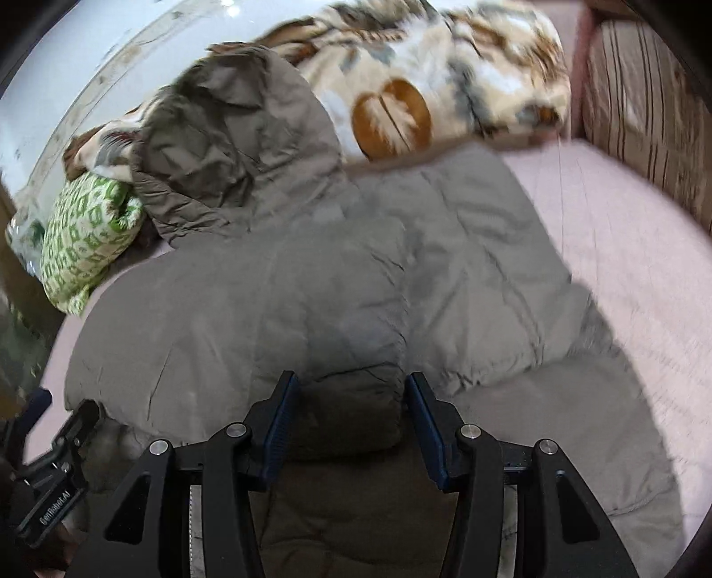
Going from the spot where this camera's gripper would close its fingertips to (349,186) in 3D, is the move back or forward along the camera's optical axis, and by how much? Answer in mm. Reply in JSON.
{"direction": "forward", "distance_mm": 144}

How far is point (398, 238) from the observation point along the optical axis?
0.131 m

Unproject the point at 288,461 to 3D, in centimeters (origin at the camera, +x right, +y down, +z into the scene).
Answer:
(-3.1, 7.5, 11.5)

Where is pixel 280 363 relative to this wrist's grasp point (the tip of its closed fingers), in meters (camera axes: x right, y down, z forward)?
(-0.034, -0.010, -0.010)

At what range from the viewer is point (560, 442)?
0.079 meters

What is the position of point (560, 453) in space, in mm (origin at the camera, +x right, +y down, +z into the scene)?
(61, 43, 54)

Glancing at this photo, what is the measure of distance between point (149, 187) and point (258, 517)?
38.0 cm

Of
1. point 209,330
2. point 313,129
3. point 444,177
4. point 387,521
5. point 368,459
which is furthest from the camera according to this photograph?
point 313,129

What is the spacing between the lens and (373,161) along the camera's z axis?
343 millimetres

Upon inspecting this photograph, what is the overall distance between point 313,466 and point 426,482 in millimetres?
52

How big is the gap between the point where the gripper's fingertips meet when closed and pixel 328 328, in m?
0.032

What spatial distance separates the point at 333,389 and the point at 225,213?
1.040 feet

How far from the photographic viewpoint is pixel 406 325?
0.384 ft

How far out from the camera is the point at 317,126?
26.1 cm

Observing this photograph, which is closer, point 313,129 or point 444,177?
point 444,177

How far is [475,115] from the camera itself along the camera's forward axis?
0.273 metres

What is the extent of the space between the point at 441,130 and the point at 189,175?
341 mm

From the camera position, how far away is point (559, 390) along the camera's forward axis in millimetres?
94

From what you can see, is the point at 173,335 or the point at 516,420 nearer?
the point at 516,420

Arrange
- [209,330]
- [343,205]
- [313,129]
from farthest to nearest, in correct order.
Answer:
[313,129], [343,205], [209,330]

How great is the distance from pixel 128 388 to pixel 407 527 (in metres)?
0.178

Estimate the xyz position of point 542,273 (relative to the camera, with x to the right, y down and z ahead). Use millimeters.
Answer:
(102, -18, 119)

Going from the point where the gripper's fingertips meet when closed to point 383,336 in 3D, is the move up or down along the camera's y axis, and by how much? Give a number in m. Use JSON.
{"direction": "up", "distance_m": 0.024}

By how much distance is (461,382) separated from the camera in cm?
11.0

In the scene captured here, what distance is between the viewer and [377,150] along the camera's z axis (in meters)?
0.330

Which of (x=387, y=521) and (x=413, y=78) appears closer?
(x=387, y=521)

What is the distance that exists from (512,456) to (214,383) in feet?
0.439
